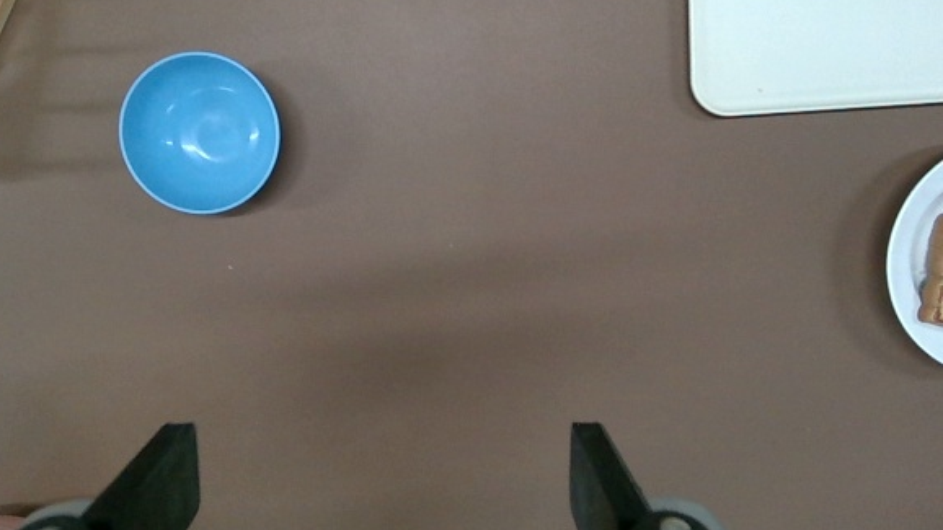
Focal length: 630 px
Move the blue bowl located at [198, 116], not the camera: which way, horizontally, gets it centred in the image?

Right

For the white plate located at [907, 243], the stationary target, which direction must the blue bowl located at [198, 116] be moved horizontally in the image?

Right

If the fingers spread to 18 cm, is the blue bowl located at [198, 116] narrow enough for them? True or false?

True

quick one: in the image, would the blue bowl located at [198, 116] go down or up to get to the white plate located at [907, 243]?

Down

